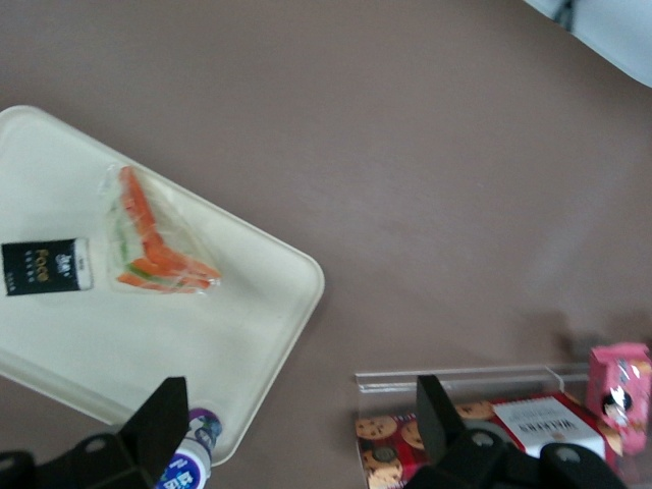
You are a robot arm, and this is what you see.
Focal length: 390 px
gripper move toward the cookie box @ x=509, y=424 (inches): 7.3 right / 6.0 down / 8.4 forward
